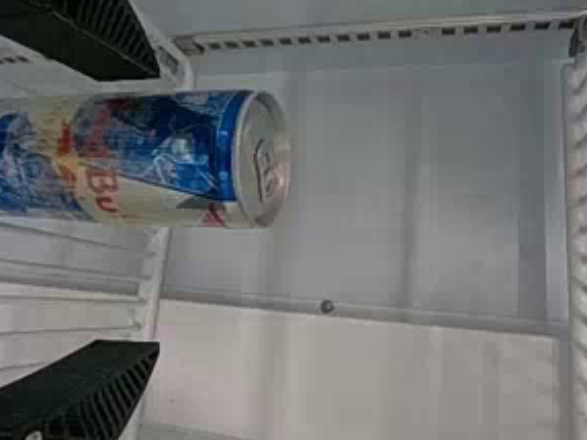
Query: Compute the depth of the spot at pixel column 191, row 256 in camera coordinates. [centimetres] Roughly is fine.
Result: It's roughly 35cm from the lens.
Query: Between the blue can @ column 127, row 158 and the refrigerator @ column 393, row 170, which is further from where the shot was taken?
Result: It would be the refrigerator.
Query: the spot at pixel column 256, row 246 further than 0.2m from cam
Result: Yes.
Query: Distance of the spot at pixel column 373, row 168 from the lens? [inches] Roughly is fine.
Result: That's 13in.
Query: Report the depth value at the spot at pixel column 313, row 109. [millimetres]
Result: It's roughly 344mm from the lens.
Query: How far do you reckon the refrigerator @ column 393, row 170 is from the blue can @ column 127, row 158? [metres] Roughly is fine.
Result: Estimated: 0.21m.
